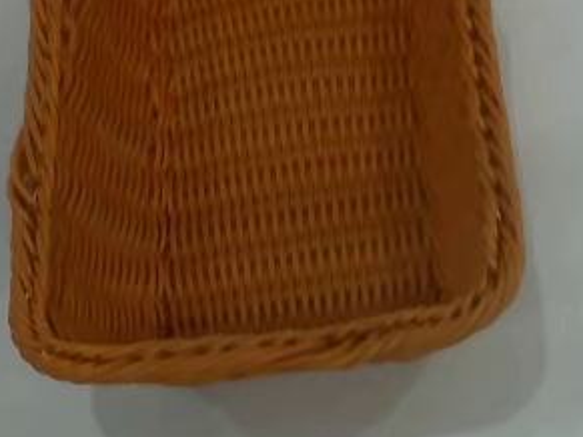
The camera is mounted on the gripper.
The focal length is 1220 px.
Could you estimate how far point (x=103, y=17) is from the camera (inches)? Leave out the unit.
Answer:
23.1
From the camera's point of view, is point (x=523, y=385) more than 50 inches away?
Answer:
No
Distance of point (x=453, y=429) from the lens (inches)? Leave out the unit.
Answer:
19.7
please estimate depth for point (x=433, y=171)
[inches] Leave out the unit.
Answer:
21.2
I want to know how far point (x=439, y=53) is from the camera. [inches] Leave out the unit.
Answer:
21.1
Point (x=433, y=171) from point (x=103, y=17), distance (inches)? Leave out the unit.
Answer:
6.9
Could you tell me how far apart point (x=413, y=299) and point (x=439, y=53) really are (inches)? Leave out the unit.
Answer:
4.3
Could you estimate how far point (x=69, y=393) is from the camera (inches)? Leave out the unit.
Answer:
21.3
